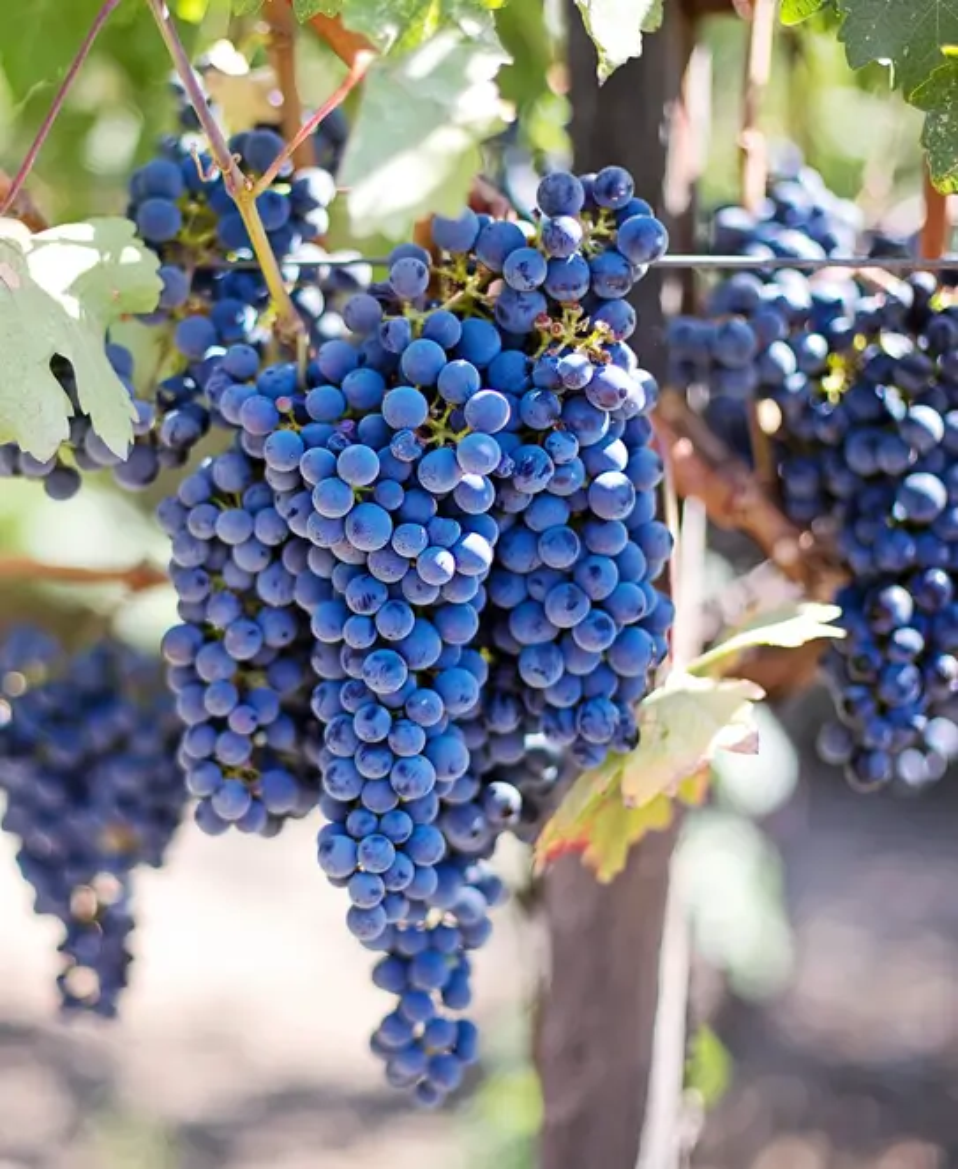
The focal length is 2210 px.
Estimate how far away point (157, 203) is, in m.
0.657
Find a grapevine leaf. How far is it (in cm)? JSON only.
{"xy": [420, 133], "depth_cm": 54.2}
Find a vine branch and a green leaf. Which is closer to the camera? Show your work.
Vine branch: at (740, 498), depth ≈ 74.8 cm
Green leaf: at (651, 771), depth ≈ 62.9 cm
Comparison: 62.9 < 74.8
Answer: green leaf
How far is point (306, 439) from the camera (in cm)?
58.8
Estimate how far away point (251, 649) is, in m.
0.613
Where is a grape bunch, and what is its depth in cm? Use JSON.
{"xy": [429, 577], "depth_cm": 57.3}
